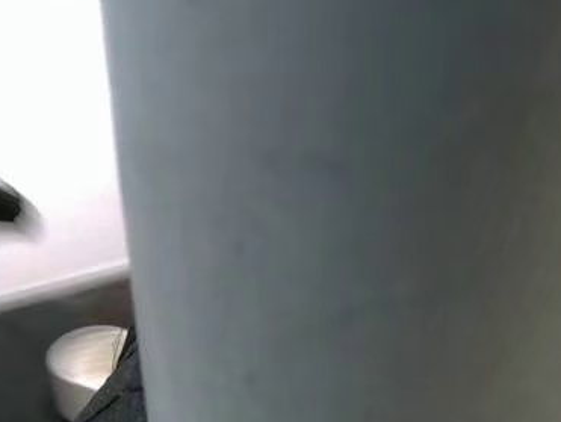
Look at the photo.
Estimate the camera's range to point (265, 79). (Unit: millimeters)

47 millimeters, roughly.

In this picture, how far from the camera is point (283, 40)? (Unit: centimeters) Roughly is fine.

Its depth is about 5 centimeters.

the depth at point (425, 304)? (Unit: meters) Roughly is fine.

It's 0.05 meters away.

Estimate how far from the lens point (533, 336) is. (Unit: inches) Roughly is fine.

Close to 2 inches.

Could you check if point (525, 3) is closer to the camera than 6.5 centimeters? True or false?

true

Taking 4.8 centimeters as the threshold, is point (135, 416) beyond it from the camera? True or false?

true

